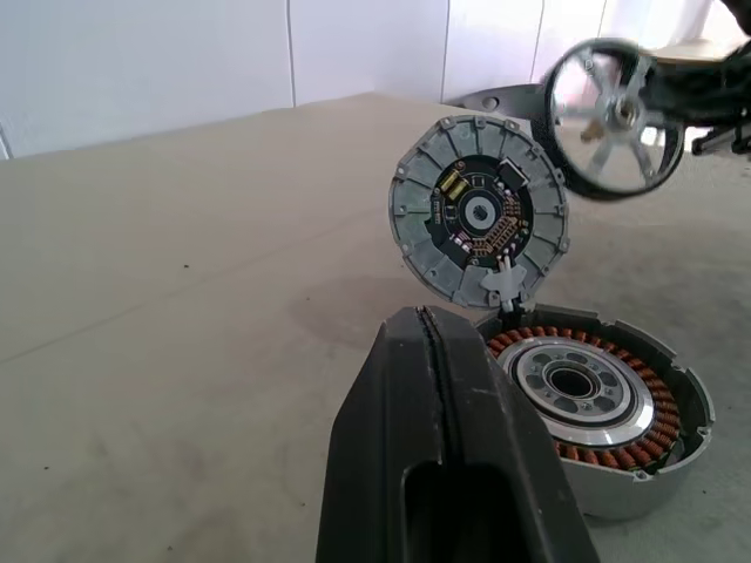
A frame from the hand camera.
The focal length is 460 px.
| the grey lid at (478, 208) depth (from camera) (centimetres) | 21 |
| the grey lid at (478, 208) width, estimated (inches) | 3 |
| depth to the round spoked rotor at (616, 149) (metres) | 0.24 |
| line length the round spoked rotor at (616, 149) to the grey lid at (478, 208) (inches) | 4 |
